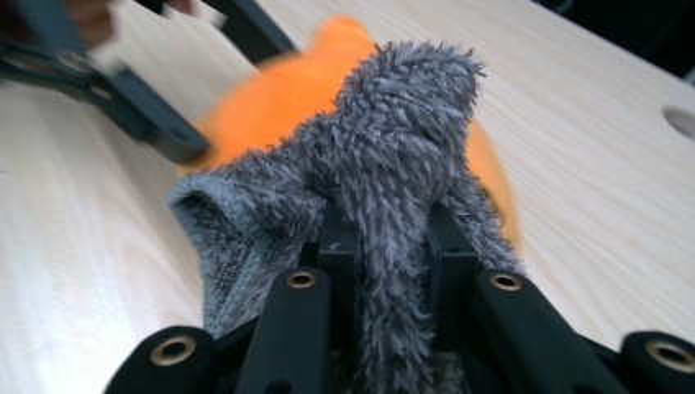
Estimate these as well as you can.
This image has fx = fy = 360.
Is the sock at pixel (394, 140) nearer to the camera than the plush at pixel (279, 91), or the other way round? The sock, by the look of it.
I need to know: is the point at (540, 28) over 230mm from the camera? Yes
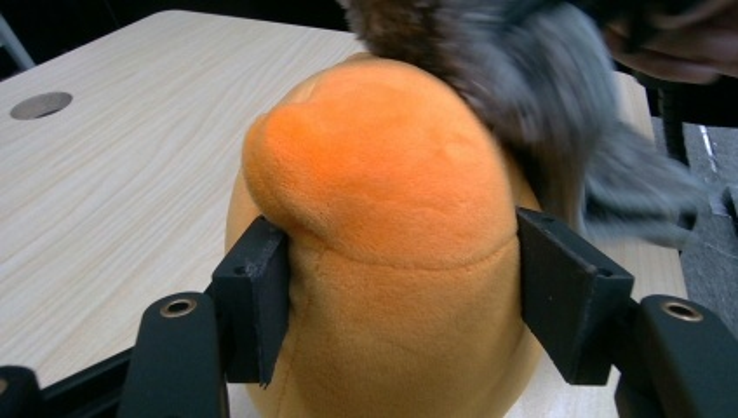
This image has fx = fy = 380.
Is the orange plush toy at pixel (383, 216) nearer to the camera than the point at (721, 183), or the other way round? The orange plush toy at pixel (383, 216), by the look of it.
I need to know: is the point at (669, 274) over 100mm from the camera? Yes
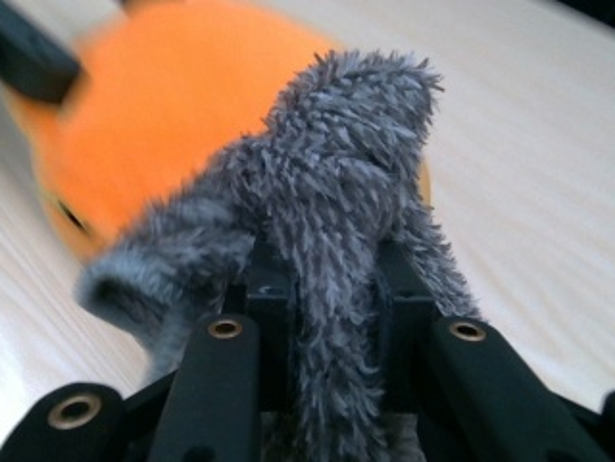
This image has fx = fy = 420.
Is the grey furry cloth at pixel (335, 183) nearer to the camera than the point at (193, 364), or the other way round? The point at (193, 364), by the look of it.
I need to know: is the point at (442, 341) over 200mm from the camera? No
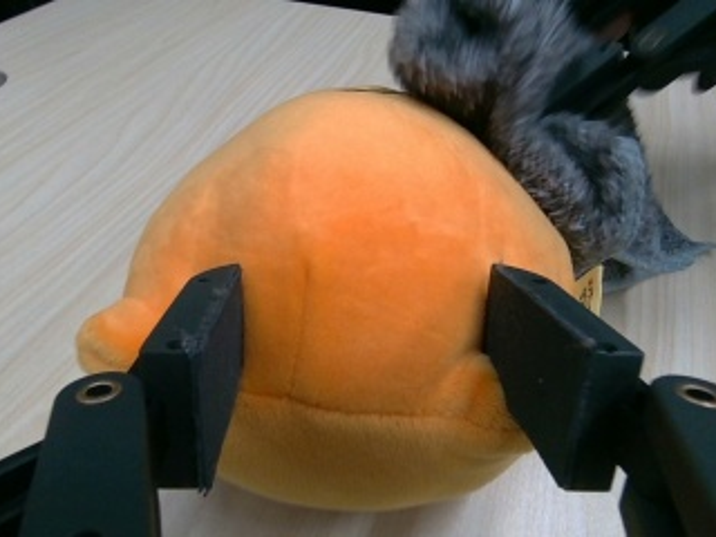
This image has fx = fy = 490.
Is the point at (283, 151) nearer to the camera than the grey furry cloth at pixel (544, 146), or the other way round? The point at (283, 151), by the look of it.
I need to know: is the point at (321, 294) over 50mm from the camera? Yes
